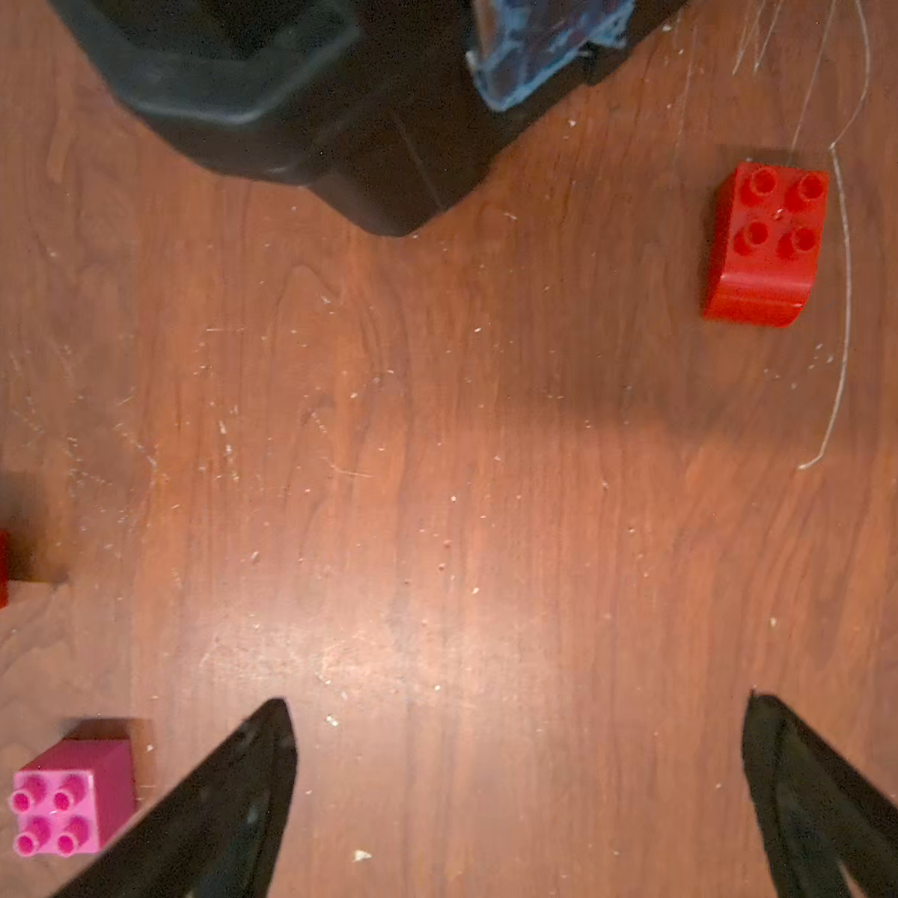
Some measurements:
Input: Tell me whether the jaws would still fall short of the toolbox located at <311, 99> once pushed 7 cm along their axis. Write 1 for yes and 0 for no.
Output: 0
Input: if the hand moves 7 cm straight ahead, does it still fall short of the lone red brick located at <762, 240>
Write 1 for yes and 0 for no.
Output: 1
Input: Find the left/right offset of the lone red brick located at <762, 240> relative to the tips of the gripper.
Output: Probably 8.3 cm right.
Input: What planar move lines the claw up with the toolbox located at <311, 99>, no forward motion?
Output: Shift 3.9 cm left and 9.9 cm up.
